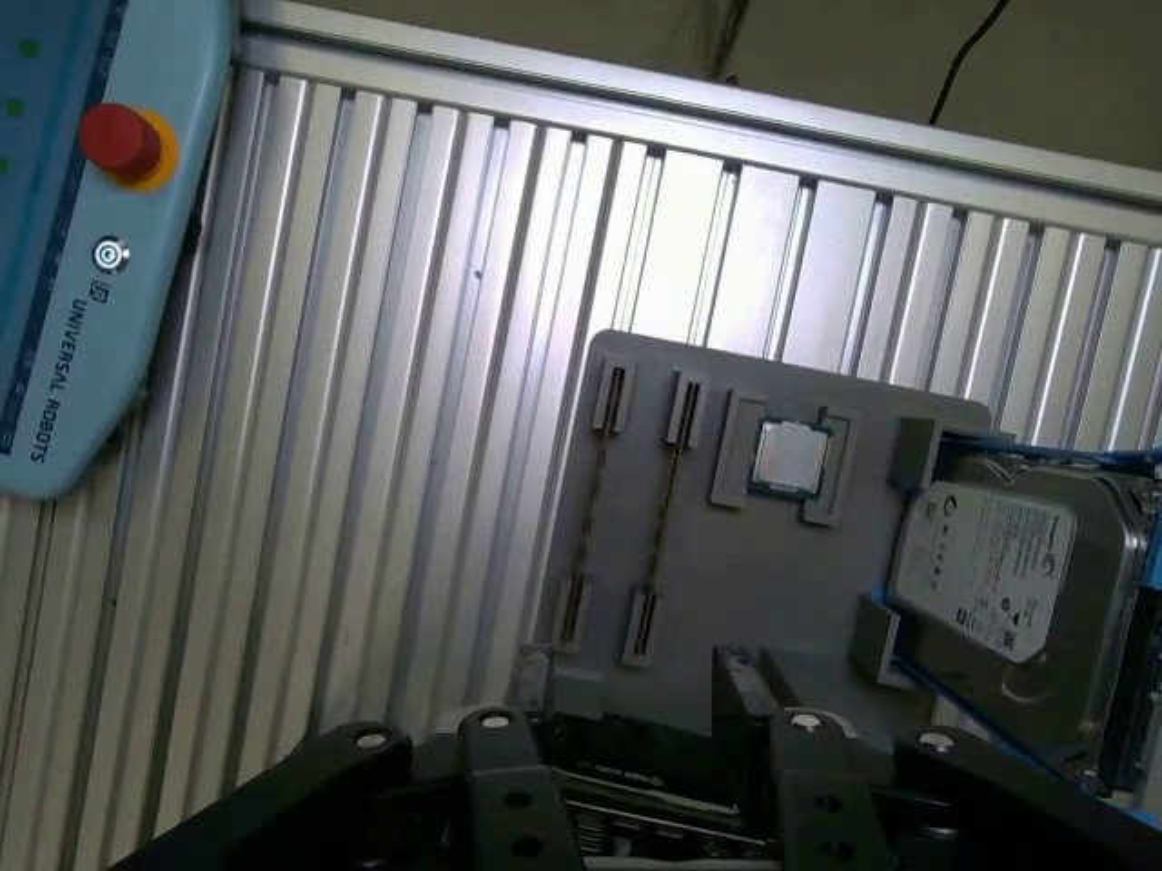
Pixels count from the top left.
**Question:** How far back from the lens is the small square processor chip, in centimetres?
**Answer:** 34.8

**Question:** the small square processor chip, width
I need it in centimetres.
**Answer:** 3.3

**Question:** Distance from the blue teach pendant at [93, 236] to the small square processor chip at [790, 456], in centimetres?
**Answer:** 34.3

